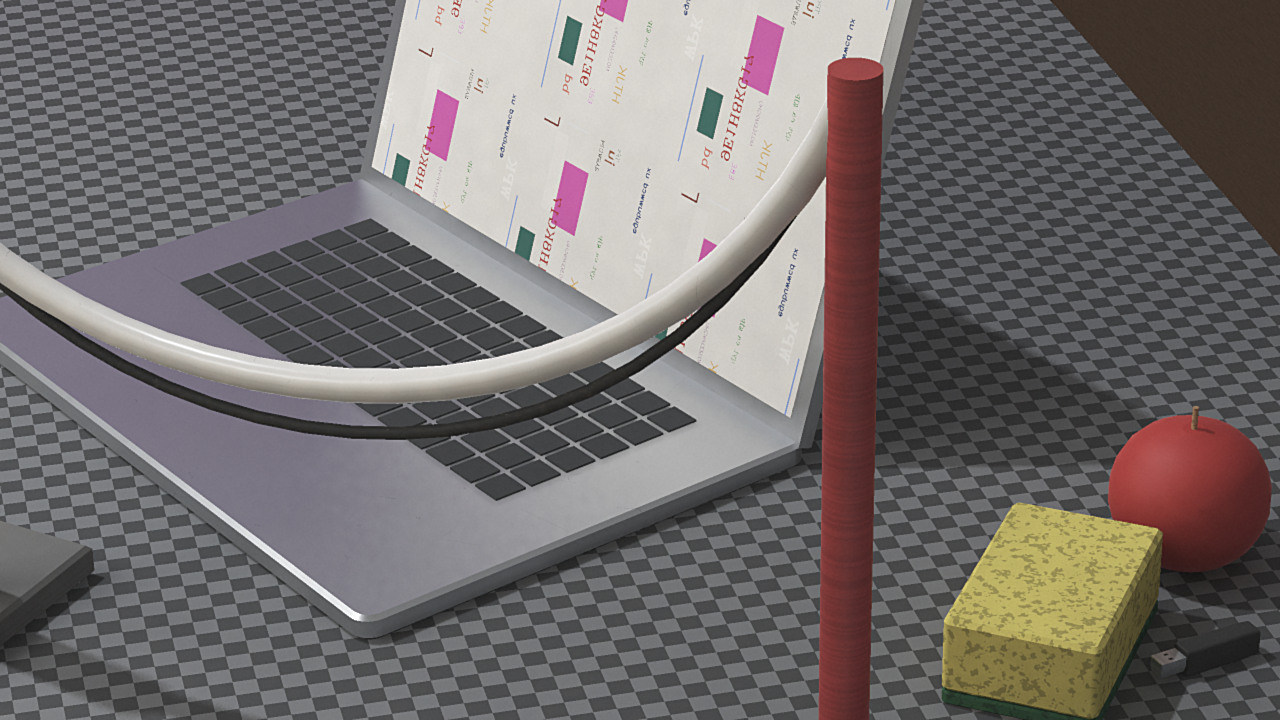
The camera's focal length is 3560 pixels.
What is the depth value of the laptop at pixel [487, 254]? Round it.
1.8 m
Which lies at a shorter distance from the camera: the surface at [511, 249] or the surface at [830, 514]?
the surface at [830, 514]
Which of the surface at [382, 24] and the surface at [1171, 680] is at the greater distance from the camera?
the surface at [382, 24]
